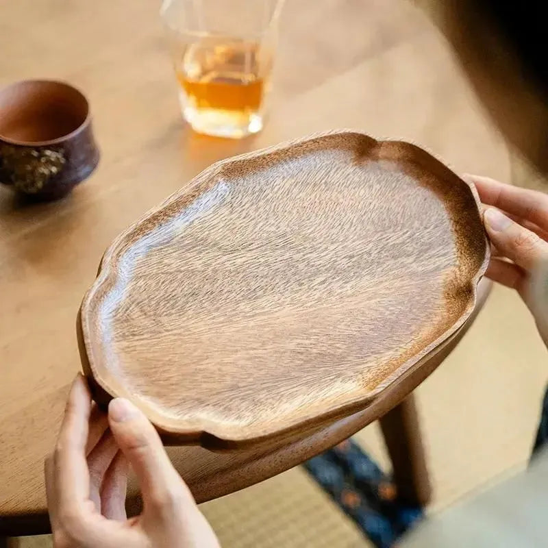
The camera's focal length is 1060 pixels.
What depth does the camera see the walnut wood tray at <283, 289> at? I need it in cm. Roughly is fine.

67

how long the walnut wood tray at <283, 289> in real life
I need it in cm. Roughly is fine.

26

